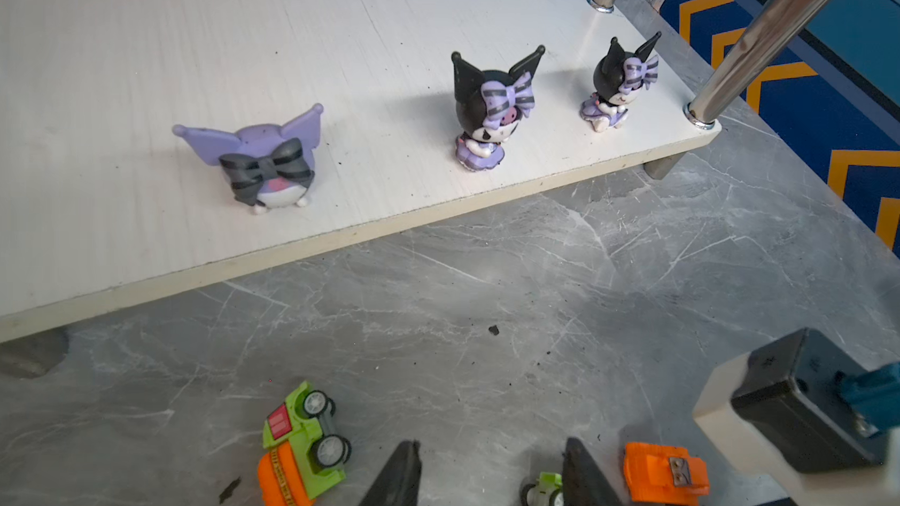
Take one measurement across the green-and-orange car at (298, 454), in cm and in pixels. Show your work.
Physical size ~ 4.3 cm
Endpoints: (267, 417), (328, 489)
Size in the image = sqrt((328 - 267)**2 + (489 - 417)**2) = 94 px
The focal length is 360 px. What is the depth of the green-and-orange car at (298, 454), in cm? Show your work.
Distance from the camera = focal length * physical size / size in the image = 360 * 4.3 / 94 = 16.5 cm
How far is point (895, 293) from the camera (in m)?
0.386
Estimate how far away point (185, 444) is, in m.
0.176
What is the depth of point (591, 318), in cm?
27.1
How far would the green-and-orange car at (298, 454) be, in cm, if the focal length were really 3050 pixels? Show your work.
Distance from the camera = focal length * physical size / size in the image = 3050 * 4.3 / 94 = 139.5 cm
